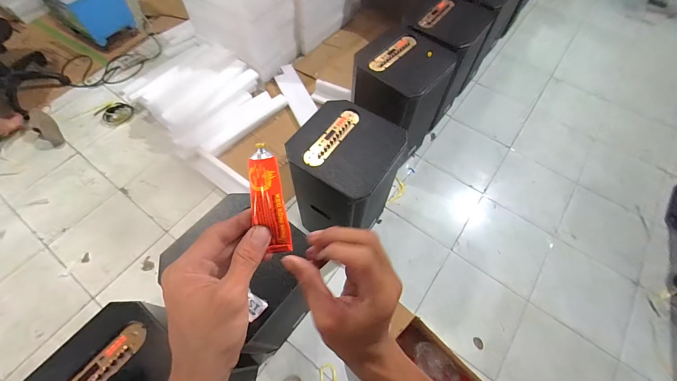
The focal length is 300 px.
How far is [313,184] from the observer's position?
3.464ft

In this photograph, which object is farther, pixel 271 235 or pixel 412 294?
pixel 412 294

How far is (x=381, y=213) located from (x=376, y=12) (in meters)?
1.49

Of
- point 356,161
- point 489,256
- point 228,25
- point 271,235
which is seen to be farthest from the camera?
point 228,25

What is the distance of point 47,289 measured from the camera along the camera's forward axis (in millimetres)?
1312

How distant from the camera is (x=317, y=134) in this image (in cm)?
105.5

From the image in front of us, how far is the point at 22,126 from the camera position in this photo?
5.457ft

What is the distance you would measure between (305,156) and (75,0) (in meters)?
1.81

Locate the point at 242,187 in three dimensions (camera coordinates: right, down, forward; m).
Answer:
(-0.490, -0.014, 1.512)

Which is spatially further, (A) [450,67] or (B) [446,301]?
(B) [446,301]

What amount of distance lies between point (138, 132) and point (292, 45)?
107.2 cm

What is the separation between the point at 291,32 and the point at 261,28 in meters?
0.22

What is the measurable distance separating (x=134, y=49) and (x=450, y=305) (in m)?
2.47

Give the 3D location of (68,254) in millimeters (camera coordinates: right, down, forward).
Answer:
(-1251, 297, 1380)

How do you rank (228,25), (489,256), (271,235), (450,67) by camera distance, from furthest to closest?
(228,25), (489,256), (450,67), (271,235)

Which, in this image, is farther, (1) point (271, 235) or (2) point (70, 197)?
(2) point (70, 197)

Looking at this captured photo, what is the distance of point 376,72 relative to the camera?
1216 millimetres

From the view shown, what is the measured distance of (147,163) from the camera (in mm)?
1691

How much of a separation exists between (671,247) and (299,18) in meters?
2.37

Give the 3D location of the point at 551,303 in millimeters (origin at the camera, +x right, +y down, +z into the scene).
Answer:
(982, 521, 1375)

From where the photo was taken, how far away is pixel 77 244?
1402 millimetres

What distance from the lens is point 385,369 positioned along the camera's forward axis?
10.60 inches

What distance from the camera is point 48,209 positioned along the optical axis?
152.0 cm
